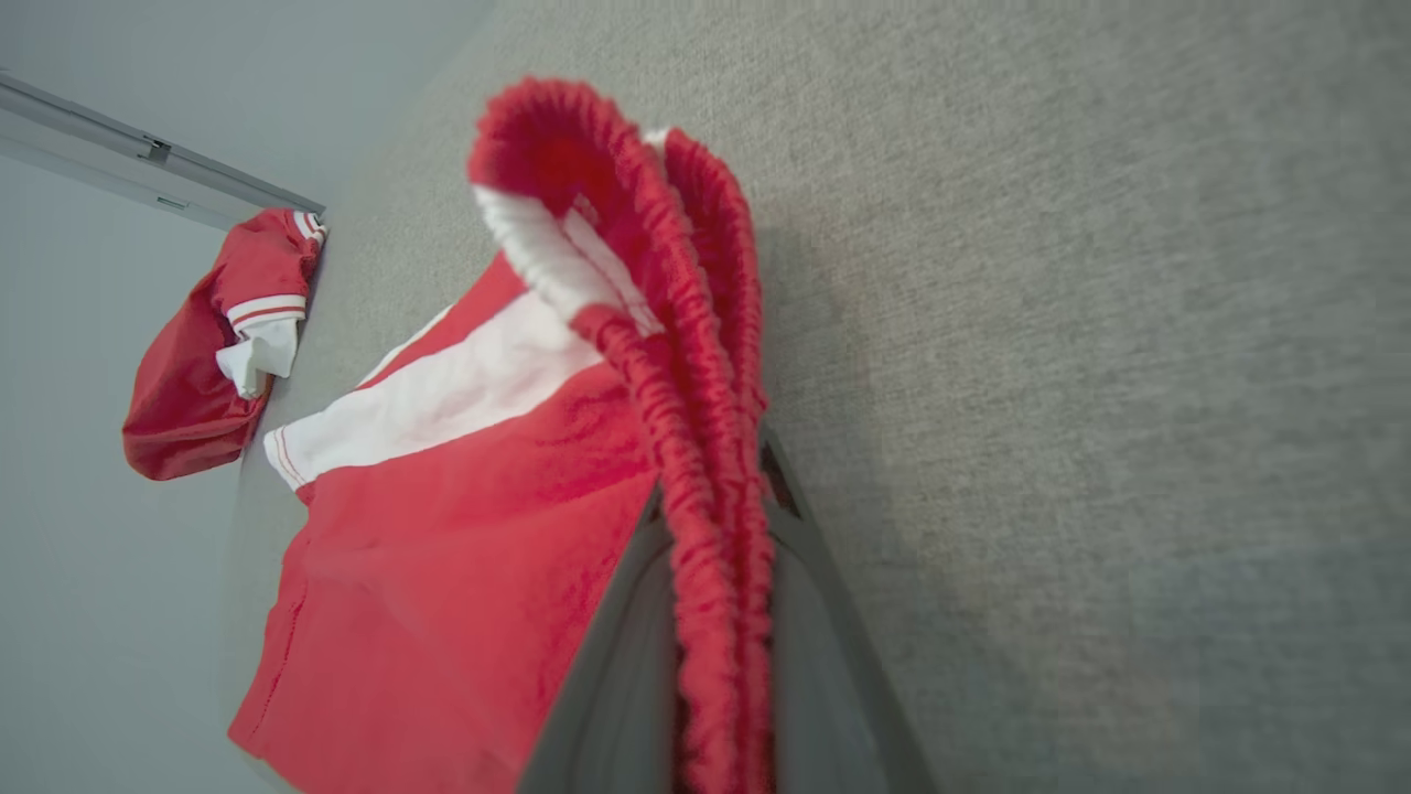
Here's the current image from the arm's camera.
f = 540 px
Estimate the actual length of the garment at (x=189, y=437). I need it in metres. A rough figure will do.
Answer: 0.26 m
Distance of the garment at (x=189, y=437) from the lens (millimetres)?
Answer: 414 mm
